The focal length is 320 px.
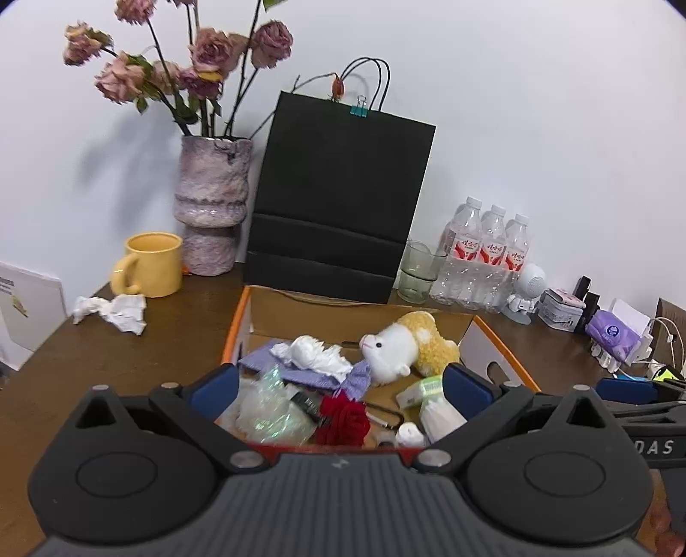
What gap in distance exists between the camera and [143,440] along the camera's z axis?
2.24 inches

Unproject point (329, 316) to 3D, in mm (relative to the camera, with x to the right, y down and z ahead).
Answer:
(-16, 39, 420)

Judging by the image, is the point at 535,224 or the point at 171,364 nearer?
the point at 171,364

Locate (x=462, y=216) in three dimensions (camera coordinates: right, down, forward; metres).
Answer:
(0.243, -0.143, 0.602)

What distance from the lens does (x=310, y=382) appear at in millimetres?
313

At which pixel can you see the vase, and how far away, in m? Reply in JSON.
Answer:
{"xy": [212, 202], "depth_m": 0.471}

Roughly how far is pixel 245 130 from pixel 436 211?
1.341 feet

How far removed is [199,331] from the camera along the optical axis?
0.397 metres

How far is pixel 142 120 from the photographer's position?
504 mm

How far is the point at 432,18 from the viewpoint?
44.4 cm

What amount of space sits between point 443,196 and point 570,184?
35.0 centimetres

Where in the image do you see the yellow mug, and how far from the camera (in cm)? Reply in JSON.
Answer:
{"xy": [150, 266], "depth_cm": 41.2}

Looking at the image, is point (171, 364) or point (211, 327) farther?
point (211, 327)

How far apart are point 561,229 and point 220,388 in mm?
815

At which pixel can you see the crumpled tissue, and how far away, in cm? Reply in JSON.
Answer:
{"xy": [114, 311], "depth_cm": 35.7}

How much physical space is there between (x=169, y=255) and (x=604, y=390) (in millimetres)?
531

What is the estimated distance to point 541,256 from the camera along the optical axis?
2.216ft

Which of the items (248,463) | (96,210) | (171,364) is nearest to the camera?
(248,463)

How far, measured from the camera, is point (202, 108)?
0.399m

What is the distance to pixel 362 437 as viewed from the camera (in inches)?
10.28
